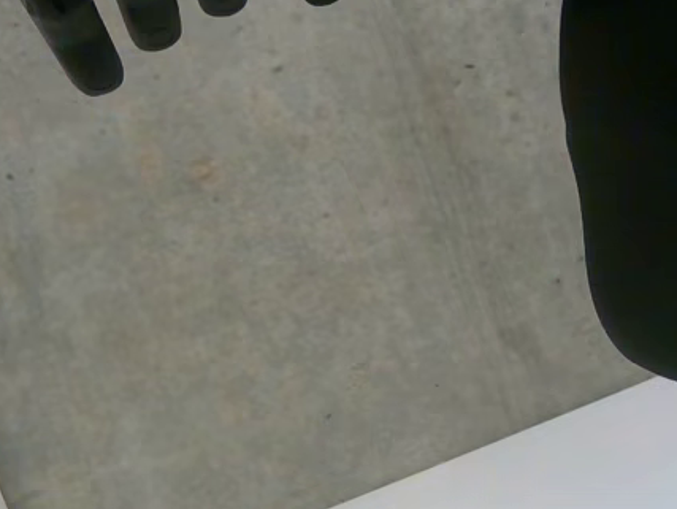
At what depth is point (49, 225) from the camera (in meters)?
0.670

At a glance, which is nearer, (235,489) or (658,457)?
(658,457)

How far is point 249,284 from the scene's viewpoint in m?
0.696

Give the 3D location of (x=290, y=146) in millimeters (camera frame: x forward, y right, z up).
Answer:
(693, -53, 120)

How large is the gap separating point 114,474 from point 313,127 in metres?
0.444

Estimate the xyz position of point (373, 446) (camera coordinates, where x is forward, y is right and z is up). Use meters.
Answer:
(0.721, 0.040, -0.221)

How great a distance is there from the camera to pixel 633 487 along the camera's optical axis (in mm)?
561

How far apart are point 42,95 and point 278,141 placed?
25.5cm

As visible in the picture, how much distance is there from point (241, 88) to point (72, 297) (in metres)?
0.294

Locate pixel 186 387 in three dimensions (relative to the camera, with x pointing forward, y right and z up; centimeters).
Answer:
(69.6, -16.9, -14.8)

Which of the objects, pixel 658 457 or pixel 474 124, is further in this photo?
pixel 474 124

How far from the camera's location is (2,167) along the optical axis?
0.661m

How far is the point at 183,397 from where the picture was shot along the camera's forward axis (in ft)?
2.283

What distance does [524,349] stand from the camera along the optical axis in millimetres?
734

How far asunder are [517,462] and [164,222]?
1.522ft

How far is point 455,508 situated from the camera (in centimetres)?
63.6

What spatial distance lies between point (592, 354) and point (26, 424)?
0.651 m

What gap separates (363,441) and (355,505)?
69 mm

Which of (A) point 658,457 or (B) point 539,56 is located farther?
(B) point 539,56

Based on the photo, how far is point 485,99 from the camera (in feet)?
2.340

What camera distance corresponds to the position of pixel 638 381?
748 millimetres
